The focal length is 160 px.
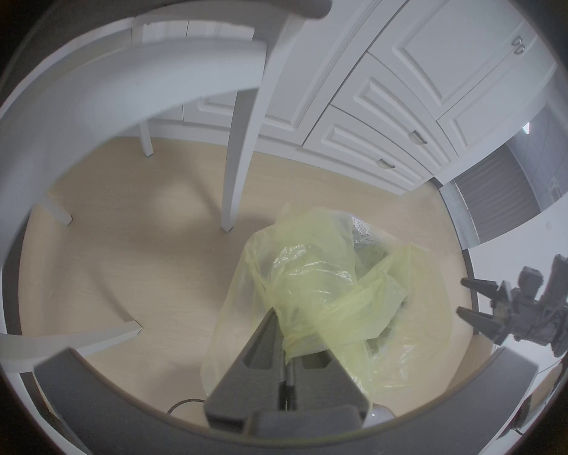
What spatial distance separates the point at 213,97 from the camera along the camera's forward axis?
0.334 metres

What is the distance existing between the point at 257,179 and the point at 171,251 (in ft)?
1.096

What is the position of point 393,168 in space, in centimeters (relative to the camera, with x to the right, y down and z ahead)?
(52.3, -28.5, 63.5)

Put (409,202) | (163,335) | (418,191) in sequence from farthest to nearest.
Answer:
1. (418,191)
2. (409,202)
3. (163,335)

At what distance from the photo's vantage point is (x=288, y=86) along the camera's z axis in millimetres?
328

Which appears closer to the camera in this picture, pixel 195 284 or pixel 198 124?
pixel 195 284

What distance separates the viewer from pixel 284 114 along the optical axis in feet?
1.349

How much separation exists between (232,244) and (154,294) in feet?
0.731

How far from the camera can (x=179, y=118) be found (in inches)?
14.36

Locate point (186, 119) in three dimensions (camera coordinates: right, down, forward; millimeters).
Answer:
(-296, -326, 375)

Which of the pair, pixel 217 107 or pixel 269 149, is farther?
pixel 269 149

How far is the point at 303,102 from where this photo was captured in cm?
37.3

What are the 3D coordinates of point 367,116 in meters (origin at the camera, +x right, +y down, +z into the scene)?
(0.264, -0.355, 0.402)

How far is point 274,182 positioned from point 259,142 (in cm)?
15.4

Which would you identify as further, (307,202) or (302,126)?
(307,202)

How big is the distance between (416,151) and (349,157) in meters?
0.326

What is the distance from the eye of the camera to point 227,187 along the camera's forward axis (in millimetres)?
244

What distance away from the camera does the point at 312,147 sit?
53.4 cm

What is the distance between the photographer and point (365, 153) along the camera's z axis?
55.6cm

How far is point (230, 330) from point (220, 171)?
438 mm

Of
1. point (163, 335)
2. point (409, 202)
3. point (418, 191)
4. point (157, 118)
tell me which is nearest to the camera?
point (163, 335)

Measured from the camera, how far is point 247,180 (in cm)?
49.1

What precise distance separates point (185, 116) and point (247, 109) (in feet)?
1.354
